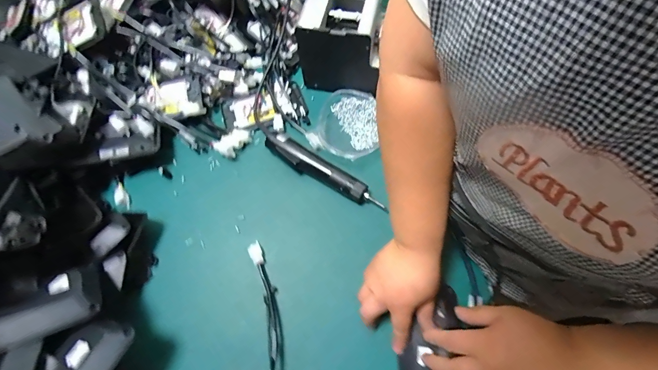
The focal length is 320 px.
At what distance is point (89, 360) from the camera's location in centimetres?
36.5

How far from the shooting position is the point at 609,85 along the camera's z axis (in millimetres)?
158

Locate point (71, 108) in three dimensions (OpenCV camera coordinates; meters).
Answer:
(-0.436, -0.131, 0.557)

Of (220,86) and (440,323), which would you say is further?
(220,86)

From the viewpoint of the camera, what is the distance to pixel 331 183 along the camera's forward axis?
1.711 feet

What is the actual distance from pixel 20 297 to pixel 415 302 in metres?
0.463

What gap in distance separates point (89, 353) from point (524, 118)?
49.0 centimetres

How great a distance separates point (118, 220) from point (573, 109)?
0.571 m

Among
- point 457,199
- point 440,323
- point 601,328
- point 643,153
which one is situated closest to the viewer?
point 643,153

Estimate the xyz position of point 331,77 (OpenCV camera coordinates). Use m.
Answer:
(0.006, -0.208, 0.613)

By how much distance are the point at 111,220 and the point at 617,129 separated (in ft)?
1.941

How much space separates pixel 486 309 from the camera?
1.192 ft

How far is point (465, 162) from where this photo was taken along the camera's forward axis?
1.011 ft

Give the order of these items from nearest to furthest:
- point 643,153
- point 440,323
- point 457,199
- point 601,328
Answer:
point 643,153 → point 601,328 → point 457,199 → point 440,323

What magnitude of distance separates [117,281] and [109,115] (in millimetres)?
290

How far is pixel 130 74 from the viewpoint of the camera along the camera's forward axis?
634 mm

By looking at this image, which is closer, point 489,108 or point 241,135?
point 489,108

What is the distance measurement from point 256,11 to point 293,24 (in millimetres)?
78

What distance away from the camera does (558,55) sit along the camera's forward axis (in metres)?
0.168

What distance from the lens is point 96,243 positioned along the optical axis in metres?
0.483

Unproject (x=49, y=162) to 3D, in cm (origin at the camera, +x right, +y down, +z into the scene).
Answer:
(-42.2, -3.4, 49.7)

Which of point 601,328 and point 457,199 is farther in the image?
point 457,199

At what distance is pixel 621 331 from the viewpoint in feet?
0.920
